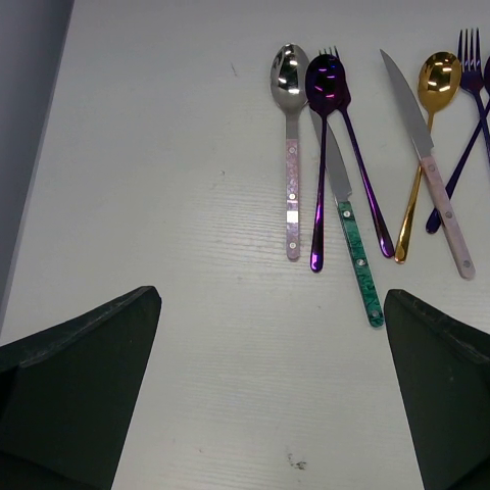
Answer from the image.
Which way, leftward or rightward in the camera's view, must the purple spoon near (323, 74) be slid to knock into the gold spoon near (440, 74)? rightward
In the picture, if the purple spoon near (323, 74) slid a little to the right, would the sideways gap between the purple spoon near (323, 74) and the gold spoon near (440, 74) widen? no
